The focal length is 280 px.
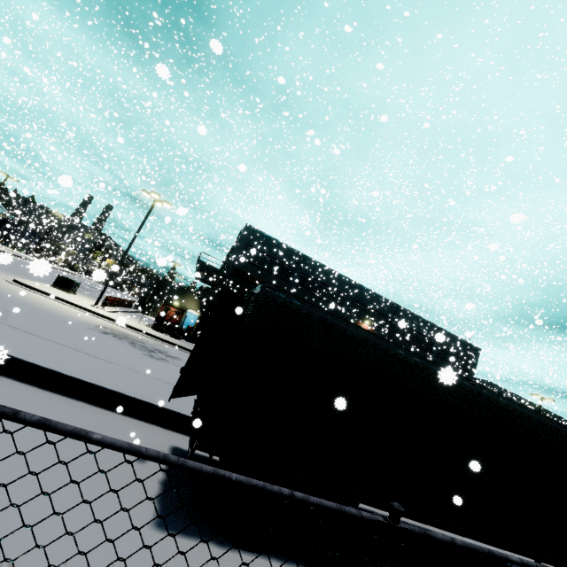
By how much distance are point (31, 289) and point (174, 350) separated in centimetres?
995

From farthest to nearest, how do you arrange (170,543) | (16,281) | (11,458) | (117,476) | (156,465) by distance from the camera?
1. (16,281)
2. (156,465)
3. (117,476)
4. (11,458)
5. (170,543)

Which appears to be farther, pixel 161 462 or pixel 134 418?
pixel 134 418

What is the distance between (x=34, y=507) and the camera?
3.61 m

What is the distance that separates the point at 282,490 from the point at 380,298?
135 feet

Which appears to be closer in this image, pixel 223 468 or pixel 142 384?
pixel 223 468

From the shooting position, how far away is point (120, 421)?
679cm

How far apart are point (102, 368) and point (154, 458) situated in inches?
351

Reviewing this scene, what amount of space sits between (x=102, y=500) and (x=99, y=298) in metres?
21.1

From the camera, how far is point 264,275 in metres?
35.2

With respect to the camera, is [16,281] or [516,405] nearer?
[516,405]

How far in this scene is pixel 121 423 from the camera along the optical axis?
671 centimetres

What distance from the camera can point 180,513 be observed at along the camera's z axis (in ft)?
15.1

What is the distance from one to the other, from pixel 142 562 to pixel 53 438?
2.96m

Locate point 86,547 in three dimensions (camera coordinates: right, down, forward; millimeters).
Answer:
(-2352, 3156, 3383)

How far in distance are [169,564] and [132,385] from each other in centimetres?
533

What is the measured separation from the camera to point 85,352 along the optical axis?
9219mm

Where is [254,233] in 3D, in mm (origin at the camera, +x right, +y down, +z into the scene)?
(-3583, -6229, 35281)

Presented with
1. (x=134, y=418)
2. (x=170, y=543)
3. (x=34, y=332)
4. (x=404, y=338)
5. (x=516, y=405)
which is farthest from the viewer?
(x=404, y=338)

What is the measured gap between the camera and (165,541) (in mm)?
3941

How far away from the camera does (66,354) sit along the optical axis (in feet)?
27.2

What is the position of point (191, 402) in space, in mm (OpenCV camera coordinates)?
(-2865, 3724, 8859)

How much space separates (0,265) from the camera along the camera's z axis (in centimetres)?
2461
